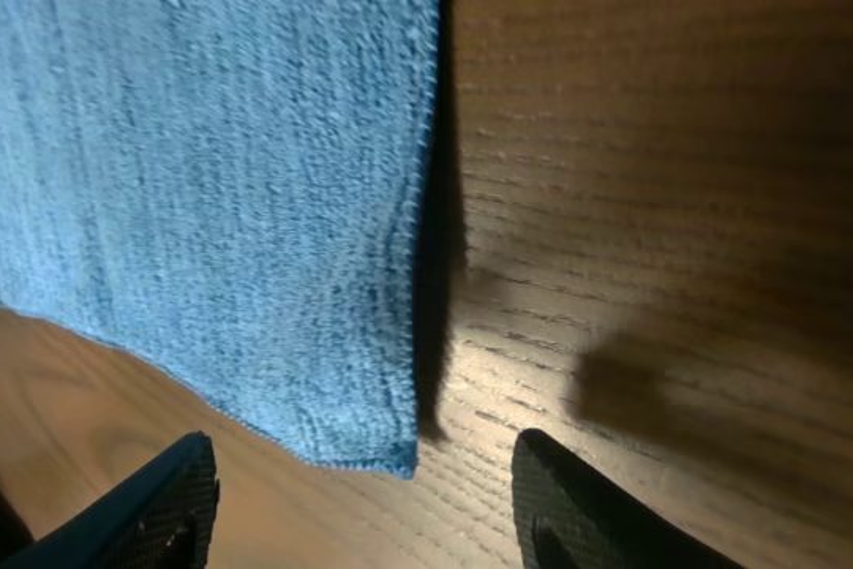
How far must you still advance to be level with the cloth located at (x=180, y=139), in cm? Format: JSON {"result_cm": 8.0}
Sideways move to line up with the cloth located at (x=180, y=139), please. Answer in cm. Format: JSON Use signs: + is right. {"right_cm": -5.2}
